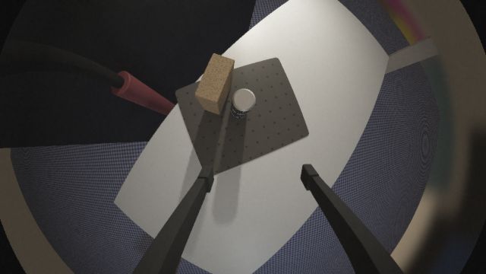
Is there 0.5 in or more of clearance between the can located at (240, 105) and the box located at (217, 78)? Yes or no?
Yes
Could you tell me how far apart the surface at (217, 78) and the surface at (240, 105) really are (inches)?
3.1
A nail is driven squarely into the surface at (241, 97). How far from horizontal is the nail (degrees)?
90
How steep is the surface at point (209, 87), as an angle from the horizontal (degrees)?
0
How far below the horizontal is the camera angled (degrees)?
84
